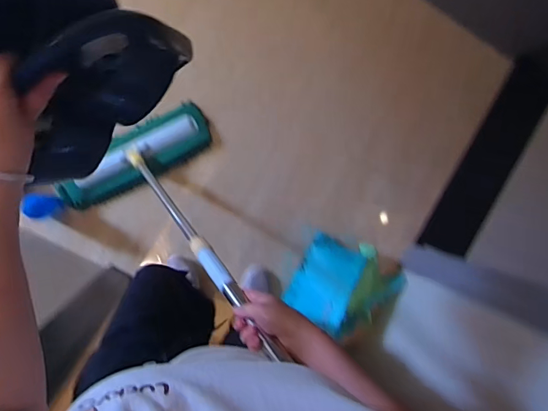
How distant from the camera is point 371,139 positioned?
5.114 feet

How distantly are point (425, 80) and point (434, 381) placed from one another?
1.019m

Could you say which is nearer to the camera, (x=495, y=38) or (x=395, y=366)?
(x=395, y=366)

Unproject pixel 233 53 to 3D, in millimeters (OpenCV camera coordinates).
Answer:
(-129, -484, 1355)

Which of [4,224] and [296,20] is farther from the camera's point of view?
[296,20]

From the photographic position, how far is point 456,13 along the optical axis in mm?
1502

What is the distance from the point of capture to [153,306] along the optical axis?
80.8cm

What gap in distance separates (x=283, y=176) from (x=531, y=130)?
36.39 inches

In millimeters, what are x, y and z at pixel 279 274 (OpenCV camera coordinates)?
(20, 237, 1471)

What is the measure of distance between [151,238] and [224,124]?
0.439 meters

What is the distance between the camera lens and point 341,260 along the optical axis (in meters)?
1.379

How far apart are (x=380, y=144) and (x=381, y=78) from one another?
24.7cm

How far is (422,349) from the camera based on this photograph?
1.253 m

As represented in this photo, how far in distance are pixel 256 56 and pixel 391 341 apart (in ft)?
3.342

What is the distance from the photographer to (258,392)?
0.312 m

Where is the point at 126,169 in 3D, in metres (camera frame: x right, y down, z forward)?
(-0.455, -0.110, 1.320)

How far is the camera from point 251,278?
142.2cm

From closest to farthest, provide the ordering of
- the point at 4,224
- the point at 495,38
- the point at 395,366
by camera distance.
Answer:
1. the point at 4,224
2. the point at 395,366
3. the point at 495,38

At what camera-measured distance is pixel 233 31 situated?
139.0cm

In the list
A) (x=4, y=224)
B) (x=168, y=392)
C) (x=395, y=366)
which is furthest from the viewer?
(x=395, y=366)

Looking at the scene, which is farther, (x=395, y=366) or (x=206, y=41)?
(x=206, y=41)

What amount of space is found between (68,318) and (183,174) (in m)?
0.594

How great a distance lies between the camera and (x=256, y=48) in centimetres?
138.7
